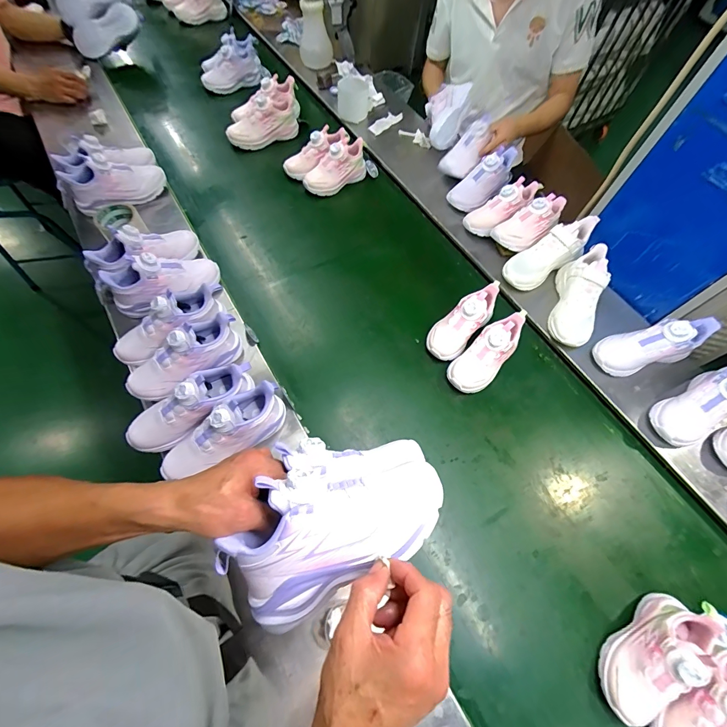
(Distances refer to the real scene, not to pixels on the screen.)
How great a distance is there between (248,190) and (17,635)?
110.3cm

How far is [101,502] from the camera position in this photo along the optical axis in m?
0.311

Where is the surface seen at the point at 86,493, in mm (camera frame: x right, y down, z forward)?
(-246, 115, 316)

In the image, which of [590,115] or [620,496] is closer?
[620,496]

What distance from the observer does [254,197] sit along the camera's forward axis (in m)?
1.041

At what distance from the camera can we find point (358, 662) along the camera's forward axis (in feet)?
0.783

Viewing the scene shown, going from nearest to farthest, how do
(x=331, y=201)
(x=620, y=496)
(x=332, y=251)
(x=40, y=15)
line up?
1. (x=620, y=496)
2. (x=332, y=251)
3. (x=331, y=201)
4. (x=40, y=15)

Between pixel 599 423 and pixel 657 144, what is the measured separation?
0.538 metres

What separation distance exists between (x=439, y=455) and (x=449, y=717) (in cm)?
37.1

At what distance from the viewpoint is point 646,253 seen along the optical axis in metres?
0.765

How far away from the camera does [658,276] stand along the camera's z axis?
0.761 metres

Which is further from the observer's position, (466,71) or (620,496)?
(466,71)

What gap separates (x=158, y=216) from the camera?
951mm

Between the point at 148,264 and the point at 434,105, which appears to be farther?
the point at 434,105

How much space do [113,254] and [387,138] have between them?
2.645 feet

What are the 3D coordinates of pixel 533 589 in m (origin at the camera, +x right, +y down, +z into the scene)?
(0.287, 0.382, 0.601)

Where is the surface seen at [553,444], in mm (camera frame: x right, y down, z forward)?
(382, 163, 717)

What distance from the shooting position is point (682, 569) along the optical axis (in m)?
0.637

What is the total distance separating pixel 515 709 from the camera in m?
0.536

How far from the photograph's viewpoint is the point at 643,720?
0.505m

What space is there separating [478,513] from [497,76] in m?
1.131

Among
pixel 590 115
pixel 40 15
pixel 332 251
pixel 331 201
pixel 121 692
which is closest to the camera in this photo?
pixel 121 692

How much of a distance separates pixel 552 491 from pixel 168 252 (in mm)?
937
